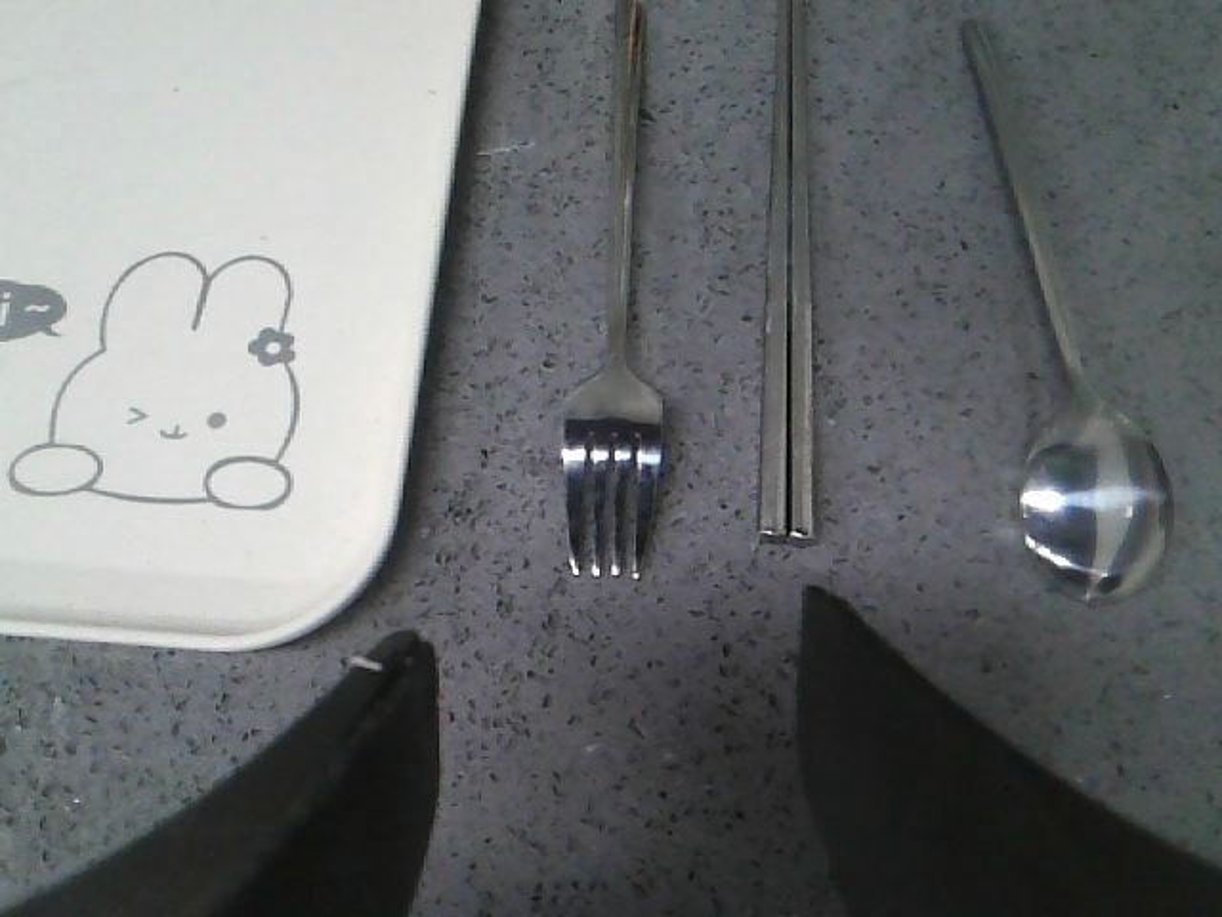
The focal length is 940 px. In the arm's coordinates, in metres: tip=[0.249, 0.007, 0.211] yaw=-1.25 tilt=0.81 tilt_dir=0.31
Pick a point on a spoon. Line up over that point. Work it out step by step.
Spoon: at (1096, 488)
Where the gripper would land: (629, 781)
Gap right in the picture ≈ 0.117 m
Gap up in the picture ≈ 0.067 m
Picture right, in the arm's axes = (cos(yaw), sin(yaw)) = (cos(-1.25), sin(-1.25)) = (0.315, -0.949)
Picture up, in the arm's axes = (-sin(yaw), cos(yaw)) = (0.949, 0.315)
Move = gap right × picture right + gap up × picture up = 0.117 × (0.315, -0.949) + 0.067 × (0.949, 0.315) = (0.100, -0.090) m
Goal = tip + move = (0.249, 0.007) + (0.100, -0.090) = (0.349, -0.083) m
Length of the move = √(0.100² + (-0.090)²) = 0.135 m
Lined up to begin with (within 0.02 m)? 0.135 ≥ 0.02, so no
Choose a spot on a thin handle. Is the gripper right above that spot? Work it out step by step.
Thin handle: at (986, 65)
Where the gripper would land: (629, 781)
Gap right in the picture ≈ 0.116 m
Gap up in the picture ≈ 0.205 m
Picture right, in the arm's axes = (cos(yaw), sin(yaw)) = (cos(-1.25), sin(-1.25)) = (0.315, -0.949)
Picture up, in the arm's axes = (-sin(yaw), cos(yaw)) = (0.949, 0.315)
Move = gap right × picture right + gap up × picture up = 0.116 × (0.315, -0.949) + 0.205 × (0.949, 0.315) = (0.231, -0.046) m
Goal = tip + move = (0.249, 0.007) + (0.231, -0.046) = (0.480, -0.039) m
Length of the move = √(0.231² + (-0.046)²) = 0.236 m
Lined up (within 0.02 m)? 0.236 ≥ 0.02, so no
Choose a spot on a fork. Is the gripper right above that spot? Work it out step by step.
Fork: at (613, 411)
Where the gripper would land: (629, 781)
Gap right in the picture ≈ -0.001 m
Gap up in the picture ≈ 0.083 m
Picture right, in the arm's axes = (cos(yaw), sin(yaw)) = (cos(-1.25), sin(-1.25)) = (0.315, -0.949)
Picture up, in the arm's axes = (-sin(yaw), cos(yaw)) = (0.949, 0.315)
Move = gap right × picture right + gap up × picture up = -0.001 × (0.315, -0.949) + 0.083 × (0.949, 0.315) = (0.078, 0.027) m
Goal = tip + move = (0.249, 0.007) + (0.078, 0.027) = (0.327, 0.034) m
Length of the move = √(0.078² + 0.027²) = 0.083 m
Lined up (within 0.02 m)? 0.083 ≥ 0.02, so no
